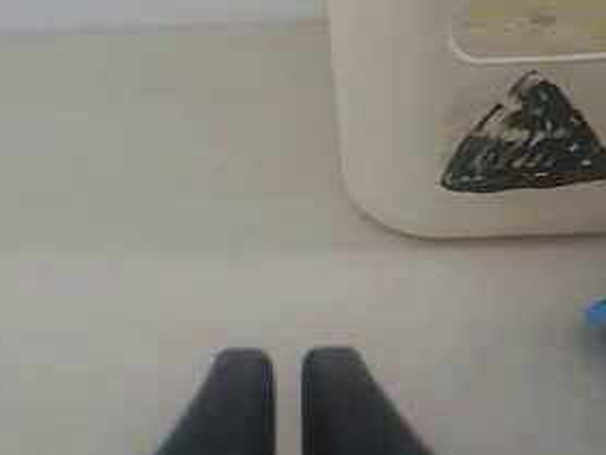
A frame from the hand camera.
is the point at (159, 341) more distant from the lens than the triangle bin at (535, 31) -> nope
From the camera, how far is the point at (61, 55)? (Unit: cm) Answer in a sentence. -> Measured from the camera, the point at (61, 55) is 64.0 centimetres away.
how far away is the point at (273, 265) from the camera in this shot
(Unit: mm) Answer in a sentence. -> The point at (273, 265) is at a depth of 457 millimetres.
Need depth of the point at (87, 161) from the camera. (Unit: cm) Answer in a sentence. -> The point at (87, 161) sits 53.5 centimetres from the camera.
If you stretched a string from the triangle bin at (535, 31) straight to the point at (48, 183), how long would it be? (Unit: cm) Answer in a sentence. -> distance from the triangle bin at (535, 31) to the point at (48, 183) is roughly 24.3 centimetres
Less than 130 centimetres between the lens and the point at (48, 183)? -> yep
